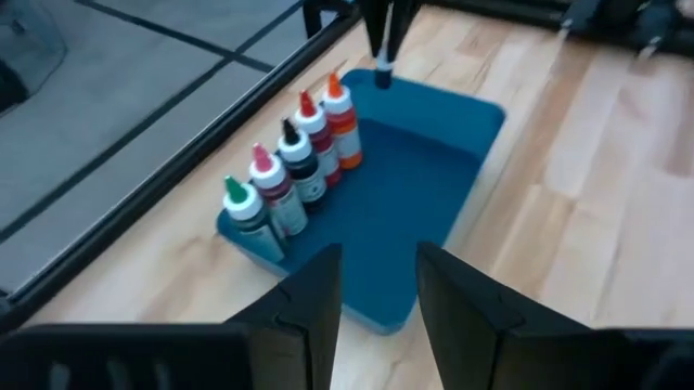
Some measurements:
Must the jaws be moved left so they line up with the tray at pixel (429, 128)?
Nope

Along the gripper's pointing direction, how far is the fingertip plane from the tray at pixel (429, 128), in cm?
Roughly 33.1 cm.

